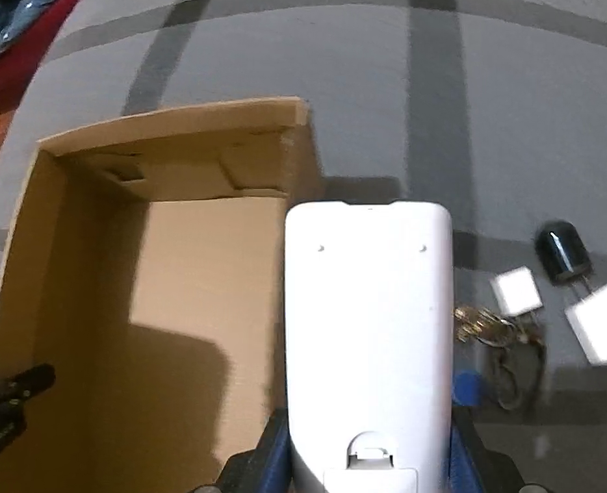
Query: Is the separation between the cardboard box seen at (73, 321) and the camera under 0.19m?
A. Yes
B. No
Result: B
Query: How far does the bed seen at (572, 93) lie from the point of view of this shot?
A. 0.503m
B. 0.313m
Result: B
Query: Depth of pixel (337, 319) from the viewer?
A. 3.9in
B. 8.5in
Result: A
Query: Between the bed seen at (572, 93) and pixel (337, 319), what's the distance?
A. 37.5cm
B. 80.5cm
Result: A
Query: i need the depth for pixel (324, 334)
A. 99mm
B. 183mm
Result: A
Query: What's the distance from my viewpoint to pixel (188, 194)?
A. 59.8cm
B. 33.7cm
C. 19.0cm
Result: B
